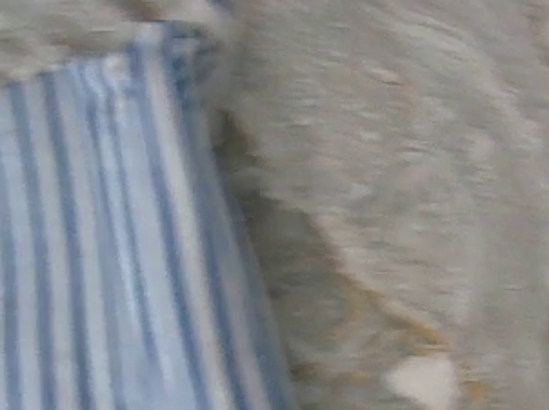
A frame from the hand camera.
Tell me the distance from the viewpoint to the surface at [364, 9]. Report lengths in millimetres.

251 mm

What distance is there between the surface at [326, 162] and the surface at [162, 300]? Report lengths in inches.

2.9 in

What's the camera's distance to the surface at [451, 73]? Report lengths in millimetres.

229 mm

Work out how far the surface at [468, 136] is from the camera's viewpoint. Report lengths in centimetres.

21.6 cm

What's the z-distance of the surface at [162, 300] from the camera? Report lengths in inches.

7.2 in

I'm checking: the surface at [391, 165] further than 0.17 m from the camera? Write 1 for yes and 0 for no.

1

